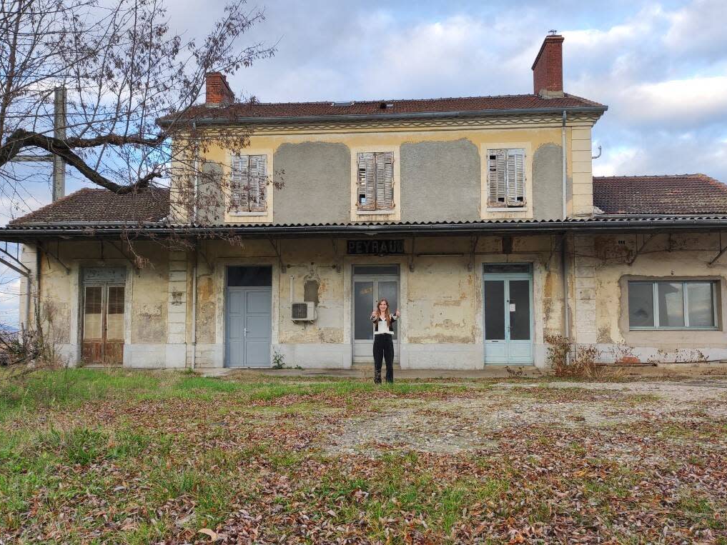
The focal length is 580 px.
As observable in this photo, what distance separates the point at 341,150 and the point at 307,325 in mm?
4156

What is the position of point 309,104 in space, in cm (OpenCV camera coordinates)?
(-148, -459, 1586)

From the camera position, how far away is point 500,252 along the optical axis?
1310cm

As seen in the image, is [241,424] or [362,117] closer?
[241,424]

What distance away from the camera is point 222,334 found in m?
13.4

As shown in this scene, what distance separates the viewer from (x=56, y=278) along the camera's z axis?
540 inches

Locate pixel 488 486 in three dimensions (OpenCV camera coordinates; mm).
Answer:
(908, 1551, 4212)

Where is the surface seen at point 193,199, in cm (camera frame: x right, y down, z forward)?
(-267, -115, 913)

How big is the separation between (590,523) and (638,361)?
9.91m

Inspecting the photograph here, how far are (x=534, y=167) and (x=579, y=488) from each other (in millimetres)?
10104

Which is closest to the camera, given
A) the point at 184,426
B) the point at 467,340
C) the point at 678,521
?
the point at 678,521

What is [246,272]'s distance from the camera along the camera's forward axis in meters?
13.7

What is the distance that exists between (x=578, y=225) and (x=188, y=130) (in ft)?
24.3

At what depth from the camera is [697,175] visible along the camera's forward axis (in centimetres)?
1528

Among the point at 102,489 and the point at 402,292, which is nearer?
the point at 102,489

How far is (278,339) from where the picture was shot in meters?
13.3

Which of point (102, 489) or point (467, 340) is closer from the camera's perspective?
point (102, 489)

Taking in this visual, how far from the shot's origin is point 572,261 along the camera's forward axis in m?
12.8

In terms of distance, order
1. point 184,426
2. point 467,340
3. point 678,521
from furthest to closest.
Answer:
point 467,340
point 184,426
point 678,521

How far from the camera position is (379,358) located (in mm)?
9898

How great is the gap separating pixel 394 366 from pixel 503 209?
4.32 m

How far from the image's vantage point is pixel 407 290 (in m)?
13.1

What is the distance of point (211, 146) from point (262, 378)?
578 centimetres
